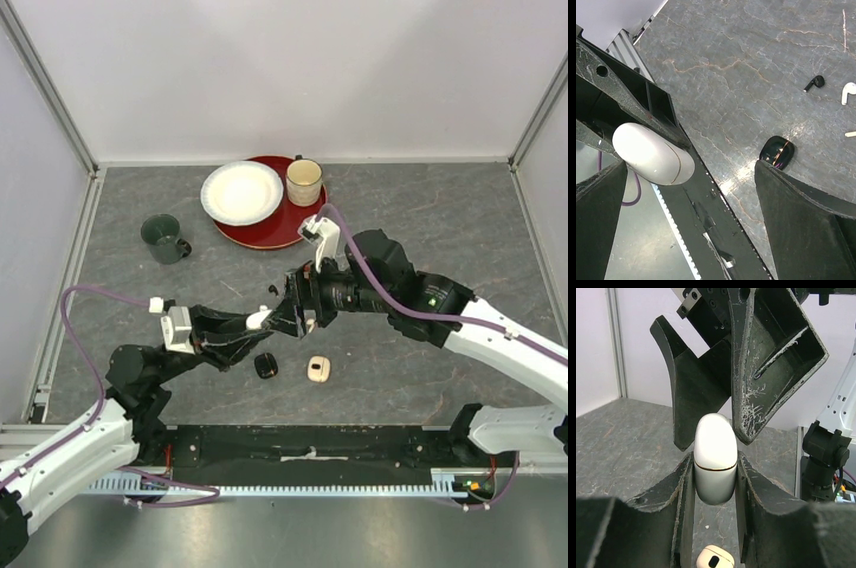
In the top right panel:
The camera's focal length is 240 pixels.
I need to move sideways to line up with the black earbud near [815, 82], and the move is 19 centimeters to the right.
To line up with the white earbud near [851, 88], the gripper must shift right.
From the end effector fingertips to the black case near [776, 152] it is 25 centimeters.
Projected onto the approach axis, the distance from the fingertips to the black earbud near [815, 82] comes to 21 centimeters.
